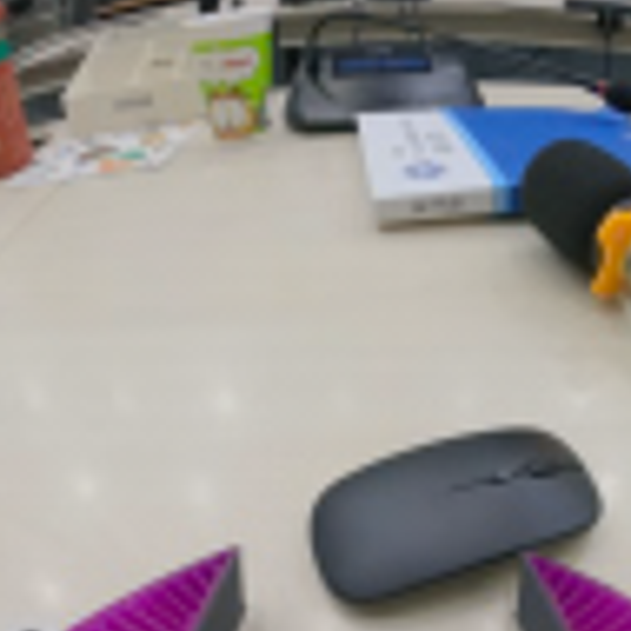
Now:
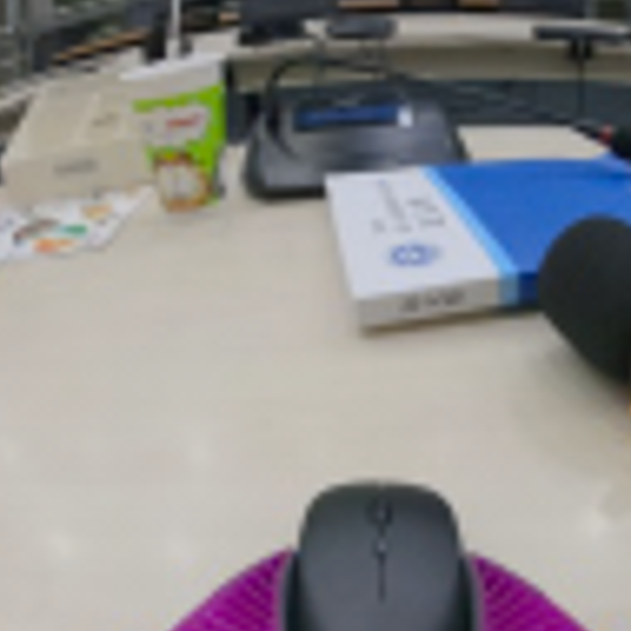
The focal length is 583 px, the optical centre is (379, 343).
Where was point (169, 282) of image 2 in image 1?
[219, 192]
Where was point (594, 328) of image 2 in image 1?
[559, 221]
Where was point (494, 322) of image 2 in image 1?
[489, 226]
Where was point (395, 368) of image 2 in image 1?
[403, 254]
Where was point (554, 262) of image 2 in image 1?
[532, 173]
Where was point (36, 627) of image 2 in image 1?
[98, 428]
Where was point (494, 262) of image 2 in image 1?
[490, 178]
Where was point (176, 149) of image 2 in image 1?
[229, 85]
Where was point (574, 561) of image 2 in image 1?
[531, 389]
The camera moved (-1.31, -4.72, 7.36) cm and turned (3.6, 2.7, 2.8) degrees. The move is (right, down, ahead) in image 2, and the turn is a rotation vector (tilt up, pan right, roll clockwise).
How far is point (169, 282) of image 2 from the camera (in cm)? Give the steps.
Same point in image 1: (219, 192)
Lens distortion: too large to triangulate
Depth ≈ 39.6 cm
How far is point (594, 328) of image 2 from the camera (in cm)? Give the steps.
Same point in image 1: (559, 221)
Lens distortion: too large to triangulate
Depth ≈ 25.0 cm
